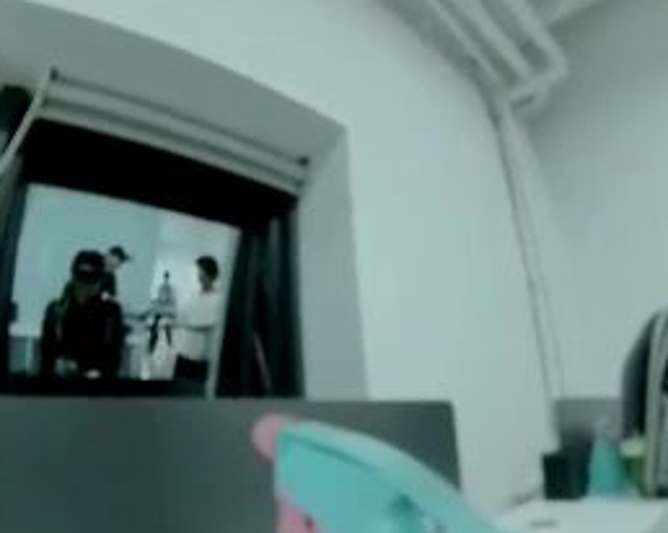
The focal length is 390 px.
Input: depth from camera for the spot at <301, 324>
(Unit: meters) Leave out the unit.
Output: 1.0
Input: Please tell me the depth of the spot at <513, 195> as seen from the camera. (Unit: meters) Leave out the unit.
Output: 1.8
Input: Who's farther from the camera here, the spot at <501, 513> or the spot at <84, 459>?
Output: spot at <501, 513>
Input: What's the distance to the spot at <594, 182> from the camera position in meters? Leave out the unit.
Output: 1.8
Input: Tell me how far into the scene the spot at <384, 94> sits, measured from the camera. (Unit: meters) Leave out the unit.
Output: 1.3
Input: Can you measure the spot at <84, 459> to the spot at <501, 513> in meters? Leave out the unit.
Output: 1.1
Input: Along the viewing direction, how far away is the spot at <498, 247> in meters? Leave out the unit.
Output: 1.5
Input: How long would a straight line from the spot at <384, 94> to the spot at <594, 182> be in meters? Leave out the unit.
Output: 1.2
